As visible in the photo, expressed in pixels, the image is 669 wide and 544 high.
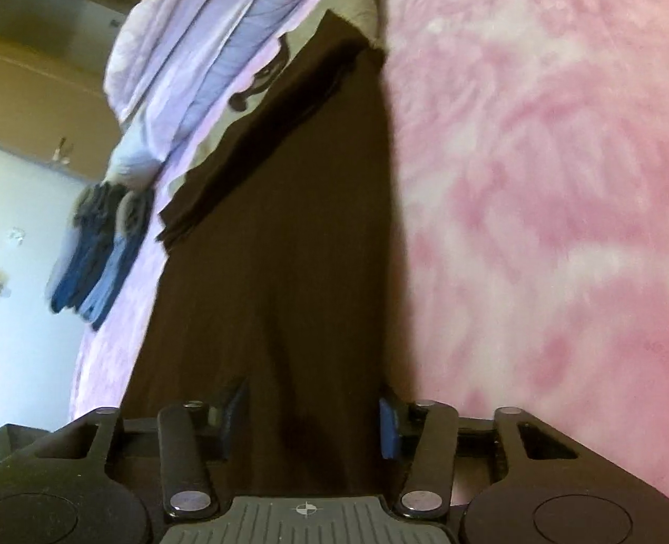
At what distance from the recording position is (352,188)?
187mm

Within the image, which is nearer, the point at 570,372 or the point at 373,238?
the point at 570,372

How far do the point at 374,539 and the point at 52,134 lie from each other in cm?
252.5

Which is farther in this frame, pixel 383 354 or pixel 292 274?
pixel 292 274

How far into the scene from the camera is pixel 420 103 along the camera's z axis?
0.625 ft

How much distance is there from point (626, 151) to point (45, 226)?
7.609ft

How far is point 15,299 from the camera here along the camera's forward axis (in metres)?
1.521

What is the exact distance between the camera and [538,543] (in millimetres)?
44

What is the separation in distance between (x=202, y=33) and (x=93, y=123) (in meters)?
1.928

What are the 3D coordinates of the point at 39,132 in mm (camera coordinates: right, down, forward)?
(-1669, -839, 1728)

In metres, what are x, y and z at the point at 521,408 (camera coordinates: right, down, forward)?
(0.054, 0.038, 0.100)

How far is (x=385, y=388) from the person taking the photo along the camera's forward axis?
131mm

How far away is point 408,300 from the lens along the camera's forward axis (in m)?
0.152

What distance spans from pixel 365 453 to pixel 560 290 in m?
0.080

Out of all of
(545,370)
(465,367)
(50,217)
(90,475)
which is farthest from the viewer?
(50,217)

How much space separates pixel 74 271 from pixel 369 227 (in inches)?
35.16

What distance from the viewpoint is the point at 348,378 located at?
139mm

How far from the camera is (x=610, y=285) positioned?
9.3 cm

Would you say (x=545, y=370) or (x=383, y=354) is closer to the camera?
(x=545, y=370)

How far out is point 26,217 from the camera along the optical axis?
1655 millimetres

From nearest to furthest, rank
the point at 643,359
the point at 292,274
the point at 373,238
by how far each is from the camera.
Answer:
the point at 643,359
the point at 373,238
the point at 292,274

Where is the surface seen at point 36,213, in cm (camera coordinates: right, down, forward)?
(-160.0, -34.7, 170.2)

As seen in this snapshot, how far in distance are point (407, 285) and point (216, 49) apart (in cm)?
66.1
